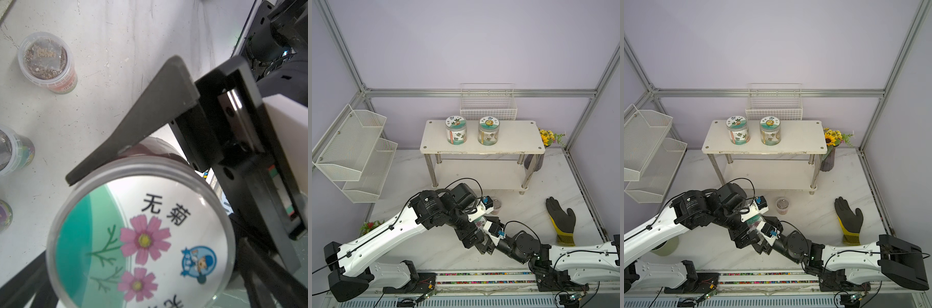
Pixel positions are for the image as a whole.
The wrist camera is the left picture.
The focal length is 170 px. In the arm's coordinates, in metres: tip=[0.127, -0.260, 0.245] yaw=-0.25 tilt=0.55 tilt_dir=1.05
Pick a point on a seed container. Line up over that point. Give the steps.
Seed container: at (139, 239)
Where the gripper would land: (155, 249)
Error right in the picture ≈ -0.010 m
Error up in the picture ≈ 0.014 m
Picture right, in the arm's axes = (cos(yaw), sin(yaw)) = (cos(-0.25), sin(-0.25)) = (0.969, -0.247)
Picture up, in the arm's axes = (-sin(yaw), cos(yaw)) = (0.247, 0.969)
Move = error right × picture right + error up × picture up = -0.010 × (0.969, -0.247) + 0.014 × (0.247, 0.969) = (-0.006, 0.016) m
New position = tip + move = (0.127, -0.260) + (-0.006, 0.016) = (0.121, -0.244) m
Length of the move = √((-0.006)² + 0.016²) = 0.017 m
Already lined up (within 0.02 m)? 0.017 < 0.02, so yes
